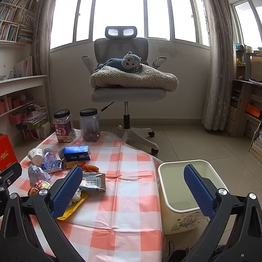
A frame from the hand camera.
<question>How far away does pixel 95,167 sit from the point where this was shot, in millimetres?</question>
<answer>Pixel 95,167 sits about 423mm away.</answer>
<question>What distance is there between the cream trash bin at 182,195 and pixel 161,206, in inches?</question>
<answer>Looks like 10.7in.</answer>
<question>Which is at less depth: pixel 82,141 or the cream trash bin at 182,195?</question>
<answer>The cream trash bin at 182,195 is nearer.</answer>
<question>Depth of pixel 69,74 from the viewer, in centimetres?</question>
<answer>128.0cm or so.</answer>
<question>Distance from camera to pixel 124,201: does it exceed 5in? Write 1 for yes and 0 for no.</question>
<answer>1</answer>
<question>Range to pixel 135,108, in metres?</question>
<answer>1.490m.</answer>
